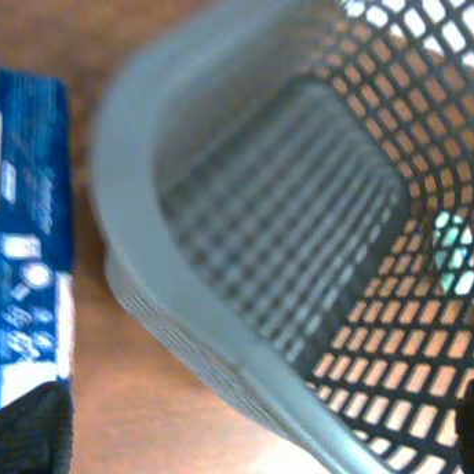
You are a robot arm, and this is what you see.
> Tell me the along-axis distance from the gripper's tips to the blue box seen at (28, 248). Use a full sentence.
Along the tool axis, the blue box seen at (28, 248) sits beyond the tool tip by 21.3 centimeters.
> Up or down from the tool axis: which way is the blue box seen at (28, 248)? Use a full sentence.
In the end effector's frame, the vertical direction toward the blue box seen at (28, 248) is down.
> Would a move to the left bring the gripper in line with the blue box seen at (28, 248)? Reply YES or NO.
YES
